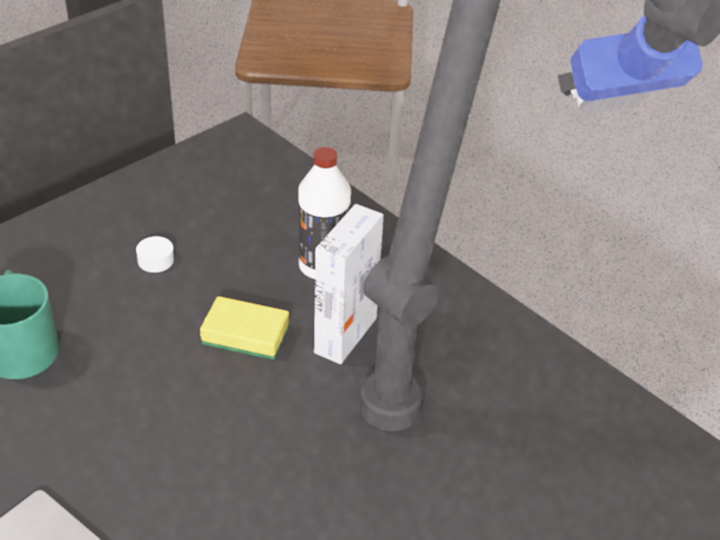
Where along the depth axis is the bottle at (320, 205), counting from the camera?

approximately 1.40 m

What depth does the camera see the cylinder at (155, 254) at?

approximately 1.48 m

Compute the depth of the sponge at (245, 328) in camera coordinates.

approximately 1.37 m

what is distance of the mug at (29, 336) to the camera

approximately 1.29 m

distance camera the spot at (709, 365)

approximately 2.64 m

From the camera, how far is the spot at (404, 369)?

approximately 1.24 m

How far do you reckon the bottle at (320, 205) is from the spot at (311, 231)?

approximately 0.05 m

So how far away from us is the spot at (619, 21) in this picture?

approximately 3.88 m

